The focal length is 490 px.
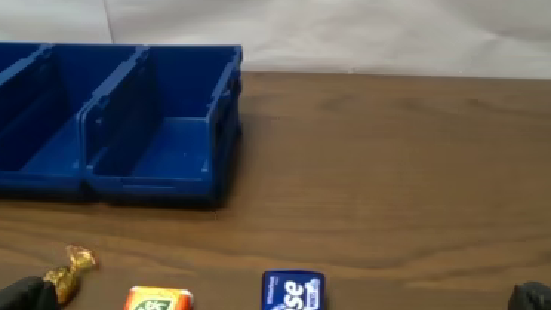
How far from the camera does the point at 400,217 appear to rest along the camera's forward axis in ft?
1.249

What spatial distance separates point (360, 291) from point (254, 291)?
0.069m

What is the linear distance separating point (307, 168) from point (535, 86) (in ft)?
1.091

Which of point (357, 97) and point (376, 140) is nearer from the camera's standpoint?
point (376, 140)

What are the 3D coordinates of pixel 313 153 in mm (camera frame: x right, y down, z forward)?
(36, -2, 461)

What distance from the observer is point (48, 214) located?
391 millimetres

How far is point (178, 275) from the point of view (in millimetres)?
335

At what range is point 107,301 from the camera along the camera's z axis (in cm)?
31.6

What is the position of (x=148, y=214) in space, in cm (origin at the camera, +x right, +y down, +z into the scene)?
(-10.0, 4.7, 38.9)

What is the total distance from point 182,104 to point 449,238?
0.293m

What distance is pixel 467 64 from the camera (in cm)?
59.7

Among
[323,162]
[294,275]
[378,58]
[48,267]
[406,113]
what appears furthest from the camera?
[378,58]

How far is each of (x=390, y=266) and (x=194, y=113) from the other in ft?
0.881

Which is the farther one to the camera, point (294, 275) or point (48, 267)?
point (48, 267)

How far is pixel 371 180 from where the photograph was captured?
422 millimetres

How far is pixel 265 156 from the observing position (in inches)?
18.00

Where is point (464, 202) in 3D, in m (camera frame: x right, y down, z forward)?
(0.154, 0.038, 0.393)

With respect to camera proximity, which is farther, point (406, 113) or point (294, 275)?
point (406, 113)

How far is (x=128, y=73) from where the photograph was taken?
424 mm

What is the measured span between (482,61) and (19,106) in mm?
516

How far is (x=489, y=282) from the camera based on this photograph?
322mm

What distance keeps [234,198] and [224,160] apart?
0.032 m

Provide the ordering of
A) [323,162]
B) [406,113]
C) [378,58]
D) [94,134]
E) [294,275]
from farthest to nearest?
[378,58], [406,113], [323,162], [94,134], [294,275]
